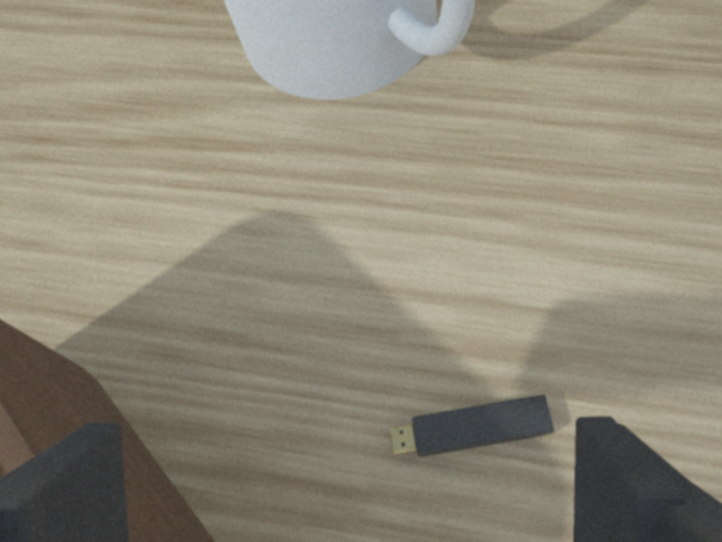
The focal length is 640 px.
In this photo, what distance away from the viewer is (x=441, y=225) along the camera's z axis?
0.226 m

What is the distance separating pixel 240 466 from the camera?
0.198 m

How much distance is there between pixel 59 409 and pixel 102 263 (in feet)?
0.288

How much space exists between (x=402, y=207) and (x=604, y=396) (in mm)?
94

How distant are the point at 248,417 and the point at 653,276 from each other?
0.139m

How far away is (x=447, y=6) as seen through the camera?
0.197m

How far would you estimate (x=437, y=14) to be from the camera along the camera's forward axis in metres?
0.272

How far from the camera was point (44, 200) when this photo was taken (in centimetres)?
25.6

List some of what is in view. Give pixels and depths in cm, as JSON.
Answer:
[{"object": "plug", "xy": [474, 427], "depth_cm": 18.7}]

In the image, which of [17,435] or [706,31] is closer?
[17,435]

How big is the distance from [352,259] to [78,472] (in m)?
0.138

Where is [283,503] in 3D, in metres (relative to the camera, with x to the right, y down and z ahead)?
(-0.023, 0.069, 0.192)

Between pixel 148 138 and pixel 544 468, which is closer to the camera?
pixel 544 468

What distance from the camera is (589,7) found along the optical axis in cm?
26.2

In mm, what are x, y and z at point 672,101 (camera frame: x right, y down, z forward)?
(118, -64, 235)

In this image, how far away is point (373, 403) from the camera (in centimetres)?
20.1

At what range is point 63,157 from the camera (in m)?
0.265

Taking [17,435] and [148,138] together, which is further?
[148,138]
